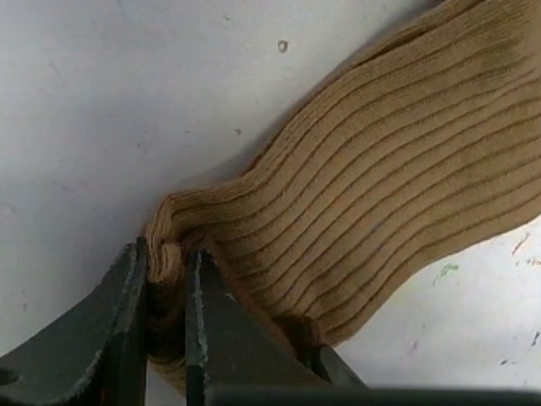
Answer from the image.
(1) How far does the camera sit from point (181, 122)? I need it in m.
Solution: The camera is 0.147 m from point (181, 122).
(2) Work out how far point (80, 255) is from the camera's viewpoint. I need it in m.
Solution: 0.148 m or so.
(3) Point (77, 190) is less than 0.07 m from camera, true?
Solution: No
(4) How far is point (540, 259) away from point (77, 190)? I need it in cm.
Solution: ~17.0 cm
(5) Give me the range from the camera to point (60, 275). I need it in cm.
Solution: 14.8 cm or so.
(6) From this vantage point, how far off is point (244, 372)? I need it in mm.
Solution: It's 78 mm away.
